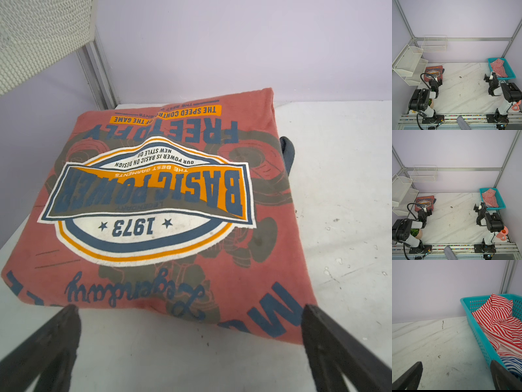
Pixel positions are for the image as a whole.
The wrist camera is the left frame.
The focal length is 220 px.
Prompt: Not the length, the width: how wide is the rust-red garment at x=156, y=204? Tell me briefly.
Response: The rust-red garment at x=156, y=204: about 0.223 metres.

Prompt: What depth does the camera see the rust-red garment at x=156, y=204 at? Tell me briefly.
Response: I'd estimate 0.172 metres.

